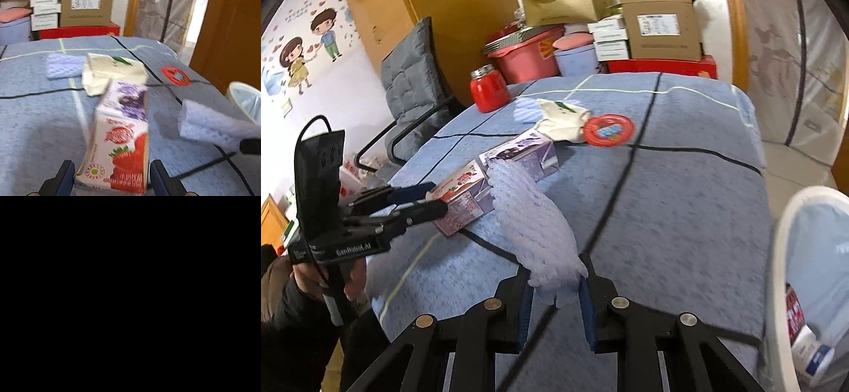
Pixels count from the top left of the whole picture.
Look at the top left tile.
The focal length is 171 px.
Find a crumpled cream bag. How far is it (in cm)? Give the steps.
Pixel: (112, 71)
Opposite edges: (81, 74), (147, 74)
Size in pixels = 147 - 81 = 66 px
Actual size ≈ 9.9 cm
Distance = focal length * actual size / size in pixels = 171 * 9.9 / 66 = 25.7 cm
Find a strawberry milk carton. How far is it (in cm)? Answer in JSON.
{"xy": [116, 161], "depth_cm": 12.5}
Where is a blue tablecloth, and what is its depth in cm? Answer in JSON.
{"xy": [4, 135], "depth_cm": 16.7}
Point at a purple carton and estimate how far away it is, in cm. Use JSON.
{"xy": [131, 99], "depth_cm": 18.7}
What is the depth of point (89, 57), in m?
0.24
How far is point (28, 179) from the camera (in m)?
0.14
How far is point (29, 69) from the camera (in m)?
0.28
